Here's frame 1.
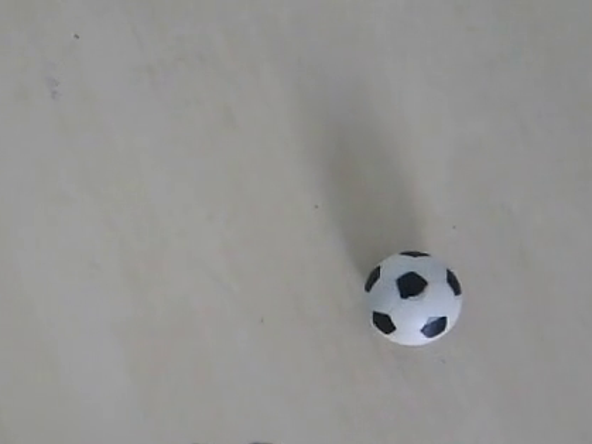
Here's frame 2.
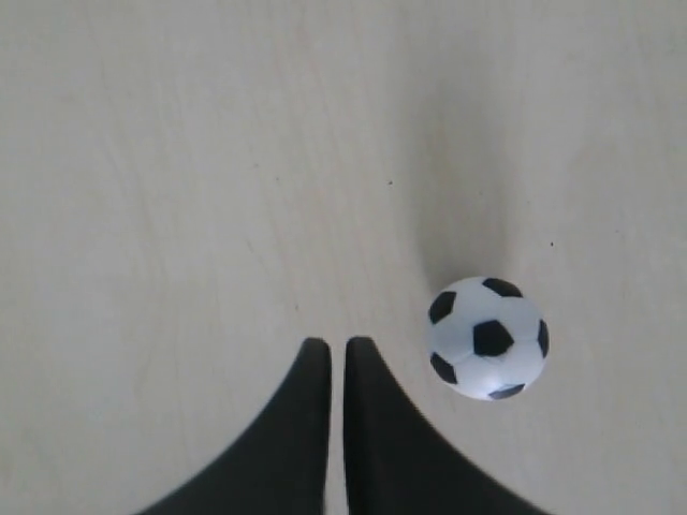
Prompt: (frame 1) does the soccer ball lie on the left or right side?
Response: right

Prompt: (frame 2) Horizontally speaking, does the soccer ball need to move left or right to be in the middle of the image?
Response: left

